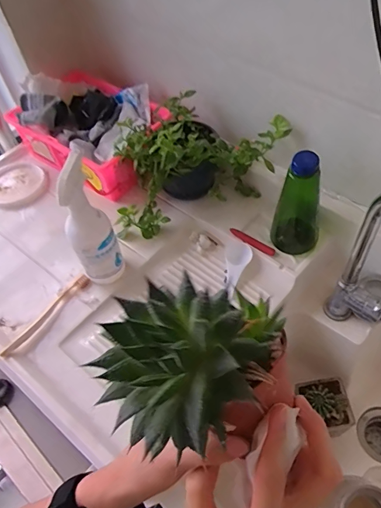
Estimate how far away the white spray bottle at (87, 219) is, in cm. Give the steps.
Edges: (70, 144), (111, 283)
Physical size across the view ~ 23.2 cm
Apparent size = sqrt((111 - 70)**2 + (283 - 144)**2) = 145 px
Focal length ~ 400 px
Depth = focal length * physical size / apparent size = 400 * 23.2 / 145 = 64.0 cm
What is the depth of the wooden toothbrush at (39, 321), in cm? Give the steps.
Edges: (1, 356), (87, 277)
Physical size across the view ~ 20.1 cm
Apparent size = sqrt((87 - 1)**2 + (356 - 277)**2) = 117 px
Depth = focal length * physical size / apparent size = 400 * 20.1 / 117 = 68.7 cm
